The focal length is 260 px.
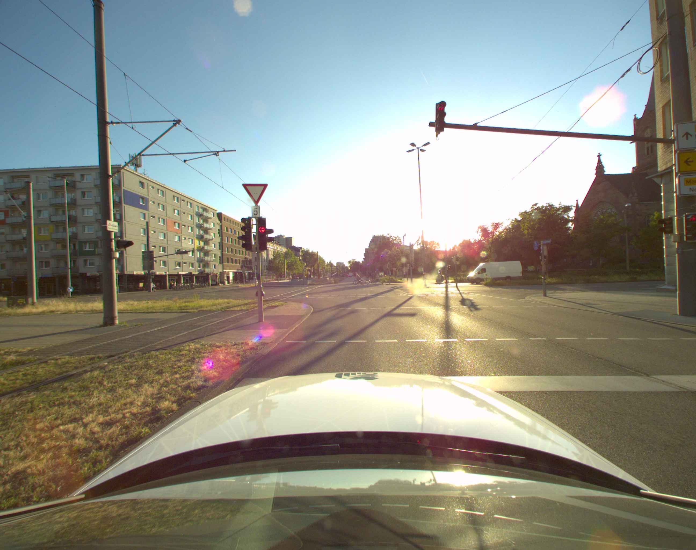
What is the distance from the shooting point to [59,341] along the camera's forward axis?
684 cm

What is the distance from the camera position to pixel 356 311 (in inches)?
416

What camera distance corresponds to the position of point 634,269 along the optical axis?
41455 mm

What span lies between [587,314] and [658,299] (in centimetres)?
523

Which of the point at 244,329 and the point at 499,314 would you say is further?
the point at 499,314

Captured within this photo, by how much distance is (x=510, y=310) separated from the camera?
10659mm

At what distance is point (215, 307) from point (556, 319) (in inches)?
582

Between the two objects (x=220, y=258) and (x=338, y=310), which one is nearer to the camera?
(x=338, y=310)

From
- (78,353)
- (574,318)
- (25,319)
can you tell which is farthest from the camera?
(25,319)

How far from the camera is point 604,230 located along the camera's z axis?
137 ft

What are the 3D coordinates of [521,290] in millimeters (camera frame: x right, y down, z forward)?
(13301, 1342, 20581)

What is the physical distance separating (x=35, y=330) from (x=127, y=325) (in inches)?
98.0

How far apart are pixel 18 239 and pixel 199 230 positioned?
91.3ft

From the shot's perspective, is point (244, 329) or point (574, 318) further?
point (574, 318)

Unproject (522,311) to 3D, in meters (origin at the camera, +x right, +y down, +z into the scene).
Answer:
(6.66, 1.48, 10.24)

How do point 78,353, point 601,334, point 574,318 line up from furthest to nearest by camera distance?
point 574,318, point 601,334, point 78,353

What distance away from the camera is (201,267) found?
64.3 metres

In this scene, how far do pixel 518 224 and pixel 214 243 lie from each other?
246 ft

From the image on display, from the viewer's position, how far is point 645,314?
29.5 ft

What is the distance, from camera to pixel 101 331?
804cm

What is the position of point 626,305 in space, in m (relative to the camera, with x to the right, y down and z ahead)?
(11.29, 1.29, 10.76)

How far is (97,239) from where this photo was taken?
42994mm

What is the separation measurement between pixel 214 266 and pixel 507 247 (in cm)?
7986
